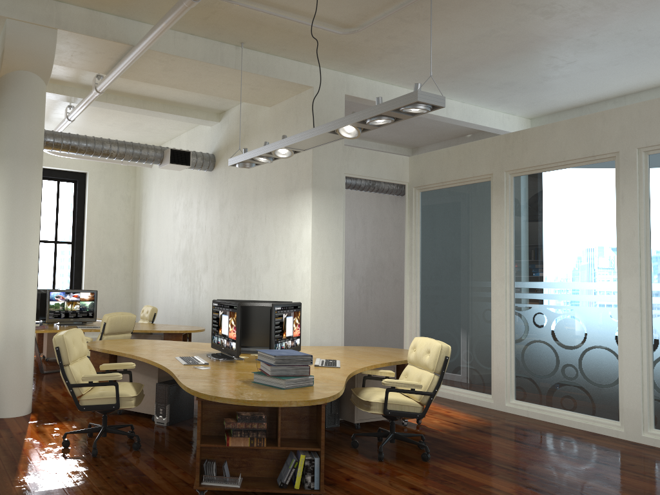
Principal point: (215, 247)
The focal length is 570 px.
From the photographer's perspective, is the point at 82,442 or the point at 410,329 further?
the point at 410,329

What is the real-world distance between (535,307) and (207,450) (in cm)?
471

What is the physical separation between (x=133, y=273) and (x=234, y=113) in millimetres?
5435

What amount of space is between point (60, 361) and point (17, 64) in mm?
3305

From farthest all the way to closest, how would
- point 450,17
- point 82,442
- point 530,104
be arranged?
point 530,104 > point 450,17 > point 82,442

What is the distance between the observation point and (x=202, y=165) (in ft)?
33.0

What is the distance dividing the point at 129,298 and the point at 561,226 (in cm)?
938

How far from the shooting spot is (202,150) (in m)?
10.6

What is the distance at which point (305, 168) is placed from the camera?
7781mm

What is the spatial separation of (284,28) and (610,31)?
3701 millimetres

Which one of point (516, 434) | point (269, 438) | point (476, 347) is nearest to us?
point (269, 438)

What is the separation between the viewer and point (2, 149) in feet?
20.2

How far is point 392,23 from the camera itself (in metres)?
6.44

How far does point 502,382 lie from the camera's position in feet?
22.9

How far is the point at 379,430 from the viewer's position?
215 inches

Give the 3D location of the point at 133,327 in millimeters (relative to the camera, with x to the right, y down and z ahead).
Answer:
(-1175, 1139, 8182)

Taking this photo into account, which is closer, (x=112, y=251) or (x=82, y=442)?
(x=82, y=442)

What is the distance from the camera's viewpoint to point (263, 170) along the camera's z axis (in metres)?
8.72

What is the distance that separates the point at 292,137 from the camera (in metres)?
5.76

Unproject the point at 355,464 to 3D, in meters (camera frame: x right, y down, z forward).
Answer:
(1.16, 1.80, 4.73)

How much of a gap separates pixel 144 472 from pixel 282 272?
14.0 ft

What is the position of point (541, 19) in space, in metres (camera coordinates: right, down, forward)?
(3.56, -2.49, 6.24)

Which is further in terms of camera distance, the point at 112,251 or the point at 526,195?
the point at 112,251
